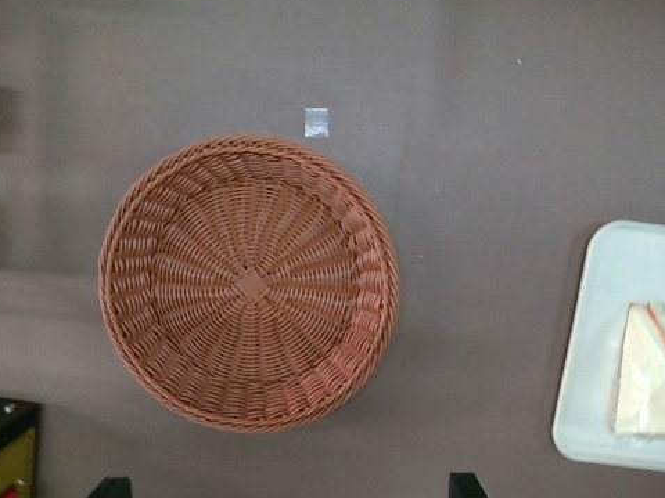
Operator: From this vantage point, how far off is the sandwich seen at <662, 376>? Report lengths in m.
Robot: 0.579 m or so.
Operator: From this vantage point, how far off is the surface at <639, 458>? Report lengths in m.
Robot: 0.584 m or so.
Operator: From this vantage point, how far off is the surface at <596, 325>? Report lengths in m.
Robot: 0.576 m or so.
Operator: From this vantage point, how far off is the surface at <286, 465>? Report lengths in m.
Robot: 0.593 m or so.
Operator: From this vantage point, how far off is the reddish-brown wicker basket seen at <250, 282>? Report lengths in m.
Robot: 0.565 m or so.
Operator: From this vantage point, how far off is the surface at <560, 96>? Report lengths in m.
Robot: 0.567 m or so.
